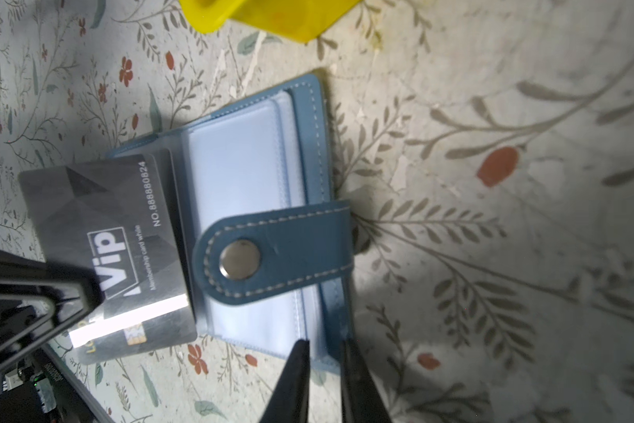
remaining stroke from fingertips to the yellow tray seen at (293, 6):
0.02 meters
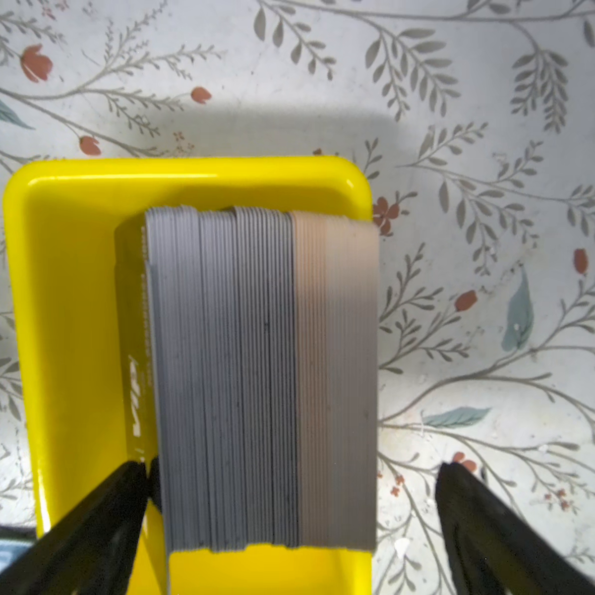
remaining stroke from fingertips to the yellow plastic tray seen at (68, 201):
0.03 meters
